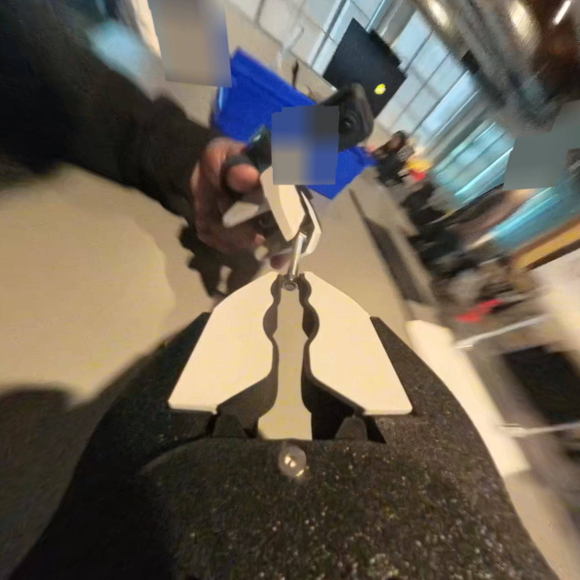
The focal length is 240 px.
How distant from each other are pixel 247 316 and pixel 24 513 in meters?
0.143

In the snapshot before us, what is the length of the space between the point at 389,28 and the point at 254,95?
21.481 feet

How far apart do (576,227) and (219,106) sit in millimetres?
7024

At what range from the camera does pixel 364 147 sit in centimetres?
378.9

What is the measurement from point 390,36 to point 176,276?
6871 millimetres

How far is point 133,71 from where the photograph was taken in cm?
41.7

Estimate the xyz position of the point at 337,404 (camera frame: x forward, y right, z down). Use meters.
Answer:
(0.066, 0.013, 0.031)

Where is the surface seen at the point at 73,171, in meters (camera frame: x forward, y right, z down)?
(0.233, -0.207, -0.114)

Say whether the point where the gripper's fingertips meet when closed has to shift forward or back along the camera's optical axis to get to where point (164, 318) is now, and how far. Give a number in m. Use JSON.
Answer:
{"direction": "forward", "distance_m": 0.056}

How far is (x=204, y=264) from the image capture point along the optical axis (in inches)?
9.99

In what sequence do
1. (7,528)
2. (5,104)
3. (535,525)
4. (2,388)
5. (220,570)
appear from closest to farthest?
(220,570) < (7,528) < (2,388) < (5,104) < (535,525)

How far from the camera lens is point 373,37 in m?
3.946

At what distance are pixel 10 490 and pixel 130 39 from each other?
725 mm

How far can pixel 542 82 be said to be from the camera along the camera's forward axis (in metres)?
4.240

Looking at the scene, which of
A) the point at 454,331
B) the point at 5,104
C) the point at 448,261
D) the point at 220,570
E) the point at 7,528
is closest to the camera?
the point at 220,570

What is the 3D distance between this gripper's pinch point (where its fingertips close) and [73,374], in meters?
0.146

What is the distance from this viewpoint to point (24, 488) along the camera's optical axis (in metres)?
0.116

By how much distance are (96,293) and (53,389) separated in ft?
0.227

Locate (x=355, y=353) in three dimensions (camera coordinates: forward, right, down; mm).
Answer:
(77, 21, 20)

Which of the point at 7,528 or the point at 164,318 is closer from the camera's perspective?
the point at 7,528

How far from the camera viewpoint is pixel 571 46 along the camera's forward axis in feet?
11.149

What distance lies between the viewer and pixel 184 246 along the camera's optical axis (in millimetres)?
253

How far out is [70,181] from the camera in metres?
0.226

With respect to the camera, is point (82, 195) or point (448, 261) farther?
point (448, 261)

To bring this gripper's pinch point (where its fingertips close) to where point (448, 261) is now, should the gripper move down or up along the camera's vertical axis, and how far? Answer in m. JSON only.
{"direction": "up", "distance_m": 0.492}

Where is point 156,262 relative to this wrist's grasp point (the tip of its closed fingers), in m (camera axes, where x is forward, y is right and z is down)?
(0.082, -0.123, -0.014)

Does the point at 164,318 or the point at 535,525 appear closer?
the point at 164,318
